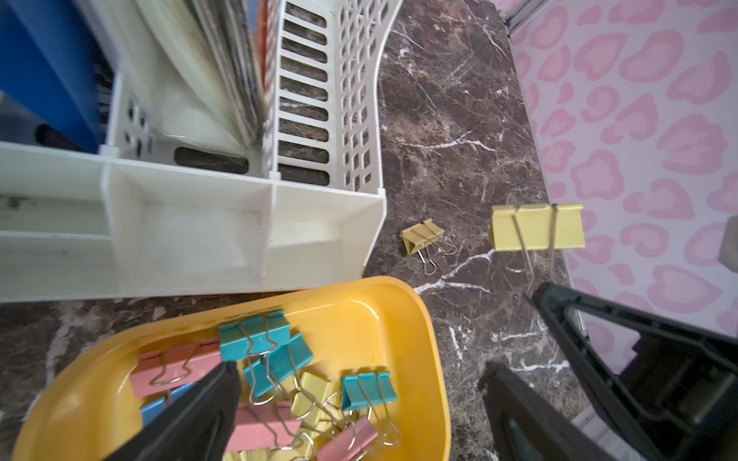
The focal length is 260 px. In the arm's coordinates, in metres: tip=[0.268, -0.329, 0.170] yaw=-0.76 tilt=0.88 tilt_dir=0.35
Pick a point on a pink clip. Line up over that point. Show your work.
Pink clip: at (175, 367)
Going straight down, the gripper lands at: (282, 342)
Gap right in the image ≈ -0.069 m
Gap up in the image ≈ -0.010 m
Image right, in the arm's axes = (cos(yaw), sin(yaw)) = (cos(-0.76), sin(-0.76)) = (0.725, -0.689)
Image up, in the arm's axes = (-sin(yaw), cos(yaw)) = (0.689, 0.725)
Move = gap right × image right + gap up × image up = -0.069 × (0.725, -0.689) + (-0.010) × (0.689, 0.725) = (-0.057, 0.040) m
Target = tip + move = (0.268, -0.329) + (-0.057, 0.040) = (0.211, -0.289) m
Length of the move = √((-0.057)² + 0.040²) = 0.070 m
Already lined up (within 0.02 m)? 0.070 ≥ 0.02, so no
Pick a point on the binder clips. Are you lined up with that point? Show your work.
Binder clips: at (279, 359)
Going straight down, the gripper lands at: (282, 342)
Gap right in the image ≈ 0.000 m
Gap up in the image ≈ -0.013 m
Image right, in the arm's axes = (cos(yaw), sin(yaw)) = (cos(-0.76), sin(-0.76)) = (0.725, -0.689)
Image up, in the arm's axes = (-sin(yaw), cos(yaw)) = (0.689, 0.725)
Move = gap right × image right + gap up × image up = 0.000 × (0.725, -0.689) + (-0.013) × (0.689, 0.725) = (-0.009, -0.009) m
Target = tip + move = (0.268, -0.329) + (-0.009, -0.009) = (0.259, -0.338) m
Length of the move = √((-0.009)² + (-0.009)²) = 0.013 m
Lined up (within 0.02 m)? 0.013 < 0.02, so yes
